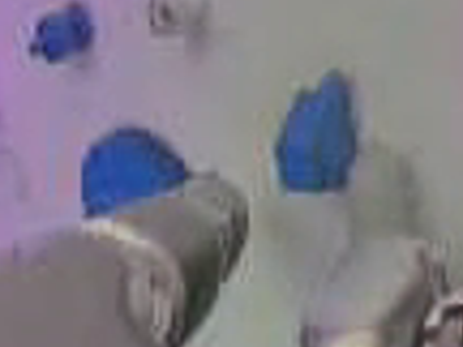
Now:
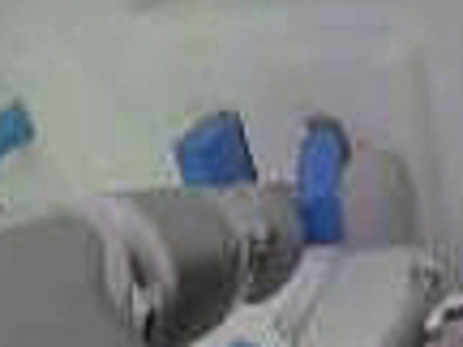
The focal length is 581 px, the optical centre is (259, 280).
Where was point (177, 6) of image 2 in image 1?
out of view
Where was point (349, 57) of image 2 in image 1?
out of view
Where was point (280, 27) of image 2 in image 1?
out of view
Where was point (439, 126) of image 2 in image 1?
out of view
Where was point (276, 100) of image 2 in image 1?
out of view
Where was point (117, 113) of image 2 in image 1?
out of view
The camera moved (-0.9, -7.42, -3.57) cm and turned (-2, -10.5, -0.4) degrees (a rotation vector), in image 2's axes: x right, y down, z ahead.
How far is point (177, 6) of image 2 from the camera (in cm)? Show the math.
Same point in image 1: out of view, so can't triangulate
Depth ≈ 16.5 cm
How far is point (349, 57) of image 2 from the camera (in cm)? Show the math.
Same point in image 1: out of view, so can't triangulate
Depth ≈ 12.4 cm
